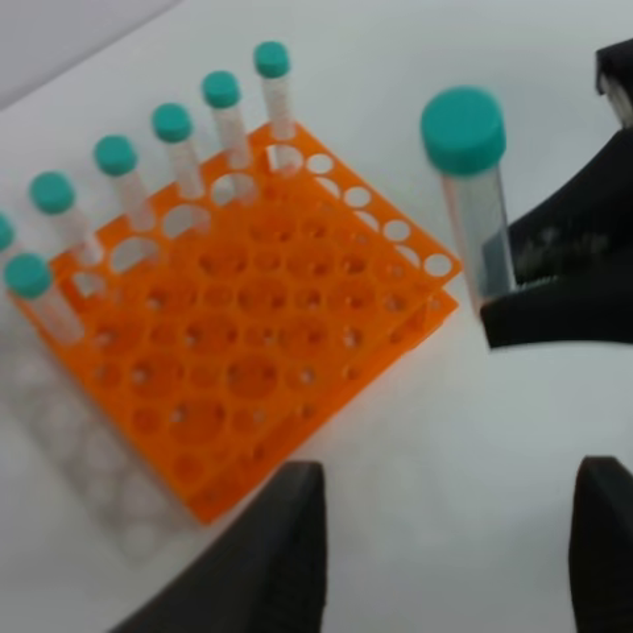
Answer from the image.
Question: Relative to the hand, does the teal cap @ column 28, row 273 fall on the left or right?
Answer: left

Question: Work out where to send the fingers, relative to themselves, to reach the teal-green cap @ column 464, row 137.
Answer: 0.6 cm to the right, 3.8 cm up, 10.7 cm forward

